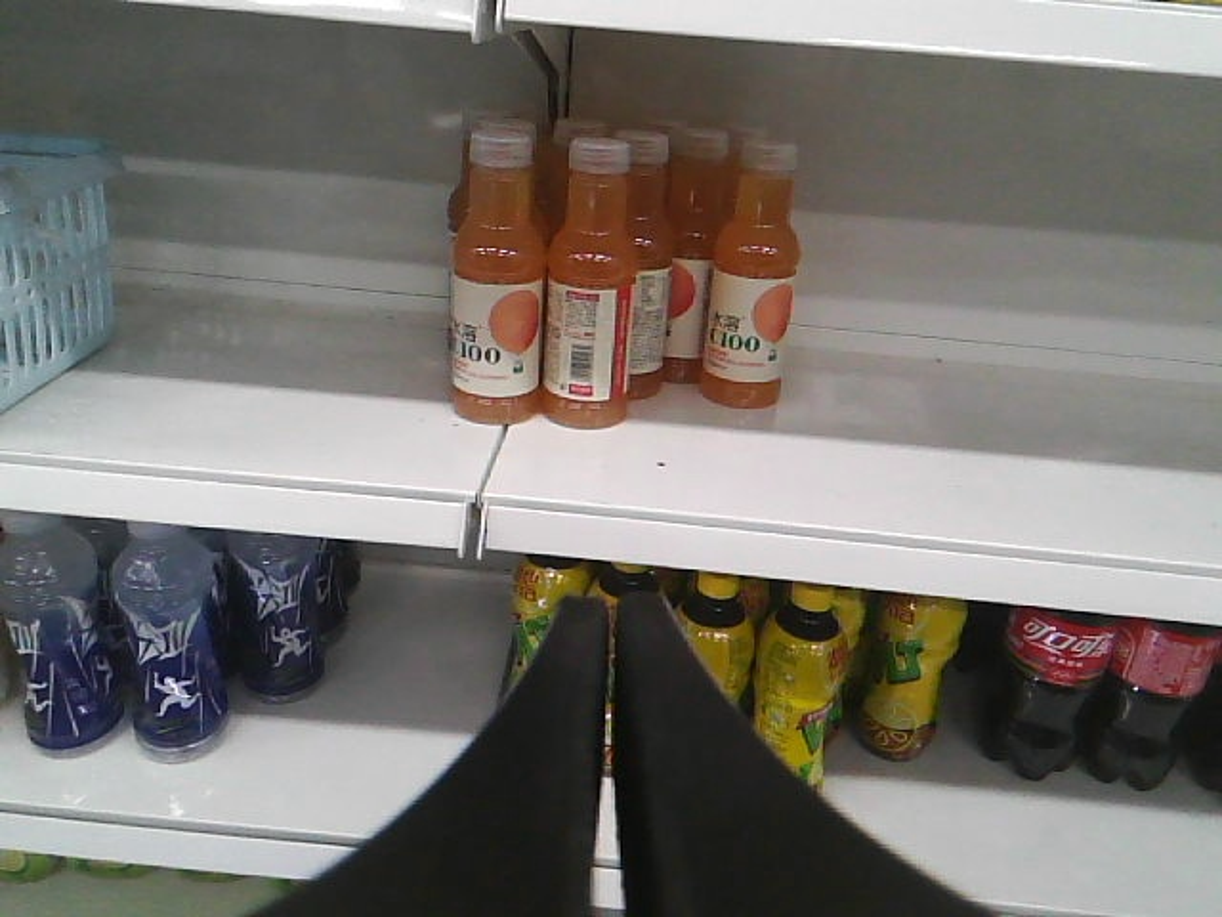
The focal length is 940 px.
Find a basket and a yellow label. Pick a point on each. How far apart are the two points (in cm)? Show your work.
Basket: at (58, 300), depth ~ 67.5 cm
Yellow label: at (722, 648), depth ~ 69.7 cm
Difference in the image plane ~ 53.7 cm
Depth difference = 69.7 - 67.5 = 2.2 cm
Total distance = sqrt(difference in the image plane**2 + depth difference**2) = sqrt(53.7**2 + 2.2**2) = 53.7 cm
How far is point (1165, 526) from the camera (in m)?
0.610
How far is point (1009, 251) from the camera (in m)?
0.836
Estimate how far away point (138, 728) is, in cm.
75.7
